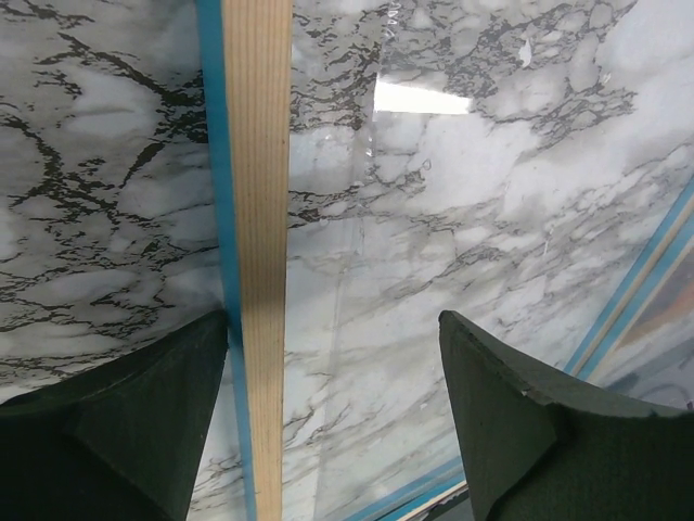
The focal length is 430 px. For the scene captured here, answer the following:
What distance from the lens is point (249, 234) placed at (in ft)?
0.41

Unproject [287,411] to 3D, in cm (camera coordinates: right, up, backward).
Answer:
(-3.1, -7.2, -21.1)

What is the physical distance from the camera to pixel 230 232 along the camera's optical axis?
0.410 ft

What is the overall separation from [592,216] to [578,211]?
19 mm

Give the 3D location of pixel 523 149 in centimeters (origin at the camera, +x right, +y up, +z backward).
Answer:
(7.3, 4.9, -17.8)

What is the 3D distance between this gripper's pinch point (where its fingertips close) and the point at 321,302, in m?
0.03

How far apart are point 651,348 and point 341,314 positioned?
22.21 inches

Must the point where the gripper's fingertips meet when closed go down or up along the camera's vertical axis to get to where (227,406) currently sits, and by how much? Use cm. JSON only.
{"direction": "down", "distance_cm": 4.2}

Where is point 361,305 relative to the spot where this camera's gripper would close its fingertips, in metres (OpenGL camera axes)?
(0.012, 0.001, -0.038)

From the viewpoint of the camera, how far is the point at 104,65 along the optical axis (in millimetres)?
91

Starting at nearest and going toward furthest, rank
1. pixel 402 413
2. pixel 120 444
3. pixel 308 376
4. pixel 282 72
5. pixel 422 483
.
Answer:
1. pixel 120 444
2. pixel 282 72
3. pixel 308 376
4. pixel 402 413
5. pixel 422 483

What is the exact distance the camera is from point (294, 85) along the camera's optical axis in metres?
0.11

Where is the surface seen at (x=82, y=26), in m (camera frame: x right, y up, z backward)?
(-0.054, 0.048, -0.085)

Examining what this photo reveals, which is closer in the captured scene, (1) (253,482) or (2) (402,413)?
(1) (253,482)

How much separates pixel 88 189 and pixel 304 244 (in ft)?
0.22

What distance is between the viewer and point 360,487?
32.9 centimetres

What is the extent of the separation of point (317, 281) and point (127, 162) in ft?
0.26

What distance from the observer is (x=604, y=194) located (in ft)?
0.78

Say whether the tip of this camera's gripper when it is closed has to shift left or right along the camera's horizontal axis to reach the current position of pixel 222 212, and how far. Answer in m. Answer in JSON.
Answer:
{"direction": "left", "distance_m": 0.030}

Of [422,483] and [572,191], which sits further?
[422,483]

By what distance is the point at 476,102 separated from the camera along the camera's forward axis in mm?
149

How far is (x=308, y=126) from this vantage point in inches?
4.83

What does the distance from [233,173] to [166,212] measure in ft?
0.07

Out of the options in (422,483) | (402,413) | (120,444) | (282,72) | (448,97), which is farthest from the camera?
(422,483)

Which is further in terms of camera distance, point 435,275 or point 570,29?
point 435,275

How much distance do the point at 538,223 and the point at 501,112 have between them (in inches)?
3.25

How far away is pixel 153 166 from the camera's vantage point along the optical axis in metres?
0.11
